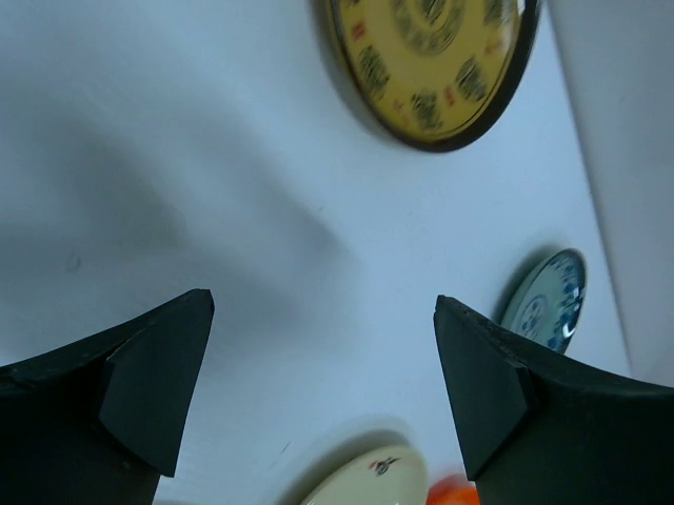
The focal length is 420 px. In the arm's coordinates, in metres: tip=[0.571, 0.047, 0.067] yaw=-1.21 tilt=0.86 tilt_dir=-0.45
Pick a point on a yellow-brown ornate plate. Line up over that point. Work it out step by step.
Yellow-brown ornate plate: at (427, 52)
Going straight down, the gripper lands at: (257, 267)
Error right in the image ≈ 0.094 m
Error up in the image ≈ 0.094 m
Image right, in the arm's axes = (cos(yaw), sin(yaw)) = (cos(-1.21), sin(-1.21)) = (0.353, -0.936)
Image up, in the arm's axes = (-sin(yaw), cos(yaw)) = (0.936, 0.353)
Move = error right * image right + error up * image up = 0.094 * (0.353, -0.936) + 0.094 * (0.936, 0.353) = (0.121, -0.055) m
New position = tip + move = (0.571, 0.047) + (0.121, -0.055) = (0.692, -0.008) m
Length of the move = sqrt(0.121^2 + (-0.055)^2) = 0.133 m
Lined up already (within 0.02 m)? 0.133 >= 0.02, so no
